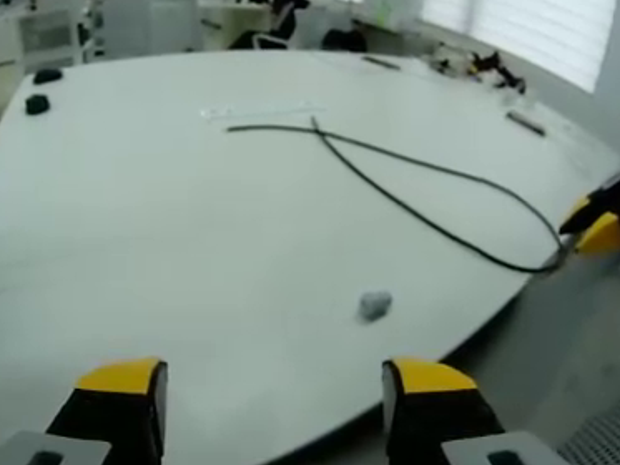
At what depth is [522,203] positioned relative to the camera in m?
0.586

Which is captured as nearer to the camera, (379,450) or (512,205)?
(379,450)

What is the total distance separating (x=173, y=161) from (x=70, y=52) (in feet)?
6.605

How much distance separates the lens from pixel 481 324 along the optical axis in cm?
34.9

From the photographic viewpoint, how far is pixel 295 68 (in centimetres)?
101.4

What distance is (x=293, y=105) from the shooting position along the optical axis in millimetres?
743

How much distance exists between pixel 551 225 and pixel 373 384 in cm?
49.1

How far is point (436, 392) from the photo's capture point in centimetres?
8.7

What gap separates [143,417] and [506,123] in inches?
48.81

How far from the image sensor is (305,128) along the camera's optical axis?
0.651 m

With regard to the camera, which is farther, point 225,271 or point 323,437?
point 225,271

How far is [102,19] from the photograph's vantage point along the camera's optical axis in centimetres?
100.8

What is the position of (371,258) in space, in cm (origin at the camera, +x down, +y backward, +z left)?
(3.0, -40.4, -7.1)

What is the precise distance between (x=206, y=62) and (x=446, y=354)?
1.007 meters

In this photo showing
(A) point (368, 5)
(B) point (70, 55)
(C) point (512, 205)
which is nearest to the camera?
(C) point (512, 205)

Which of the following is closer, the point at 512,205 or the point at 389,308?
the point at 389,308

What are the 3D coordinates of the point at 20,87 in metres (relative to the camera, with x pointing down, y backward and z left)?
(-0.398, -0.674, 0.803)

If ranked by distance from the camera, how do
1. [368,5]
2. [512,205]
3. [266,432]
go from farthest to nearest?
1. [368,5]
2. [512,205]
3. [266,432]

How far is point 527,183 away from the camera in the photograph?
0.667 m

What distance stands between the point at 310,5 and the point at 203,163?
2.265 m

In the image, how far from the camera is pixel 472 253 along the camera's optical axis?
44.3 centimetres

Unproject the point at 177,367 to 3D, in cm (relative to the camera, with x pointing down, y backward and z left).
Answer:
(11.3, -25.8, 10.5)

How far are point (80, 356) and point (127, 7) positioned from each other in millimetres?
1393
